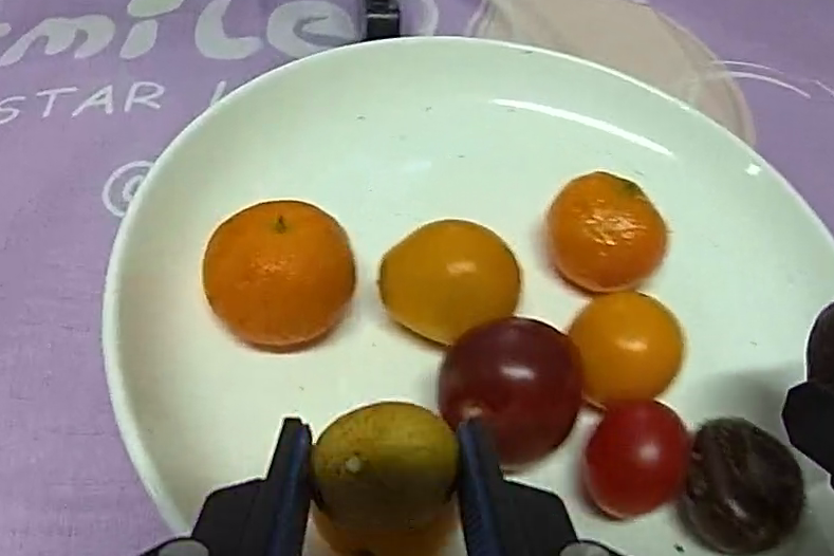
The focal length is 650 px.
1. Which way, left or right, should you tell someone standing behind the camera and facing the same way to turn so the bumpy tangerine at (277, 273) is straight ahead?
Left.
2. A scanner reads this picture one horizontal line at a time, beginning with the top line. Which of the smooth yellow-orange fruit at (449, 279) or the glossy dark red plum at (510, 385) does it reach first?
The smooth yellow-orange fruit.
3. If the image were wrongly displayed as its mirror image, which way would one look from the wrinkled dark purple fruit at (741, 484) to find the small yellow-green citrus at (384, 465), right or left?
Right.
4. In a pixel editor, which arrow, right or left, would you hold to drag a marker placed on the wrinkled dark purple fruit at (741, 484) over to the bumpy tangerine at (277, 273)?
Left.
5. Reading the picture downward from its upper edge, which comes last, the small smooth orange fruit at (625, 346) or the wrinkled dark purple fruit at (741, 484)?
The wrinkled dark purple fruit.
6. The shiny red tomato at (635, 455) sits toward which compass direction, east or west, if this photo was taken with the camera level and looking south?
West.
